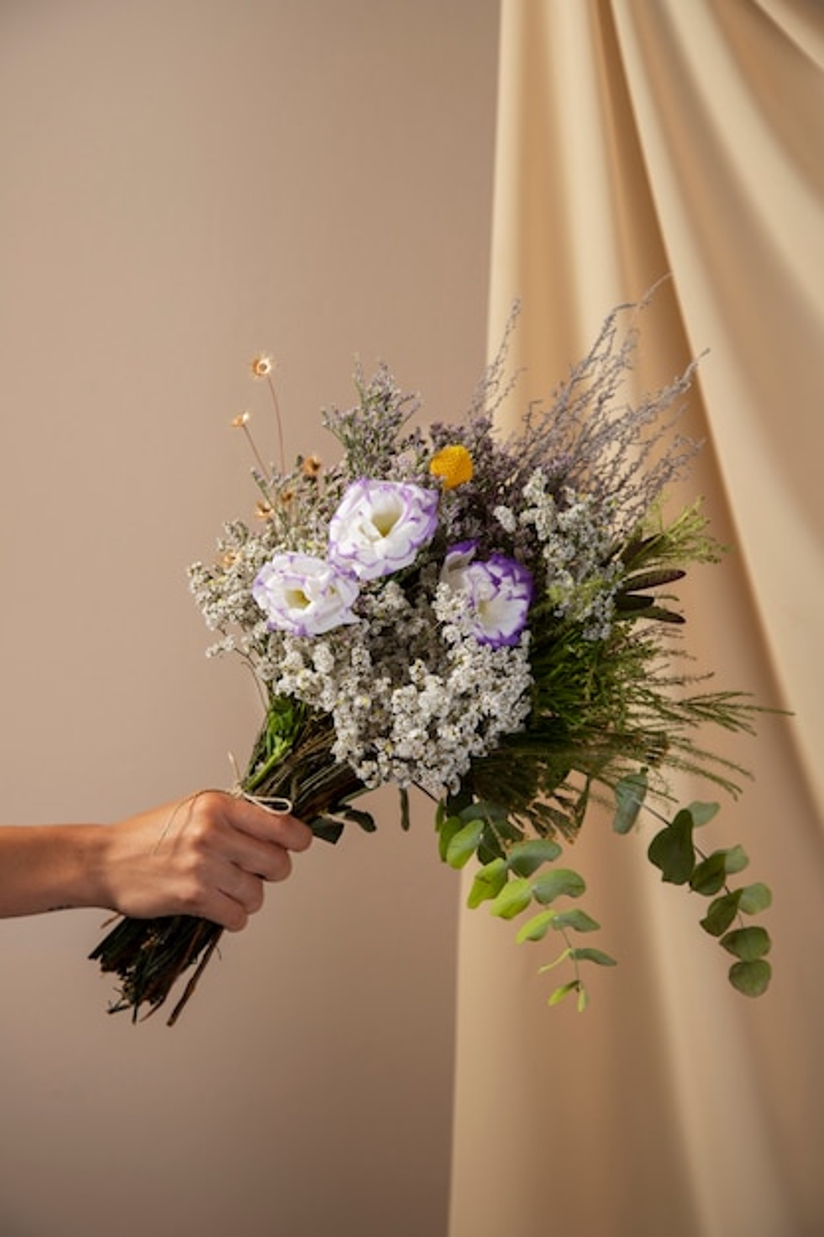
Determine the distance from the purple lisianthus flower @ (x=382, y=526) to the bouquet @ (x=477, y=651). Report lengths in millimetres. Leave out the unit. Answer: 77
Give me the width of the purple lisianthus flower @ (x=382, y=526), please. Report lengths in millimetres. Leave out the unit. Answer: 61
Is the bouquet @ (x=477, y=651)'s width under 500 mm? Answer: yes
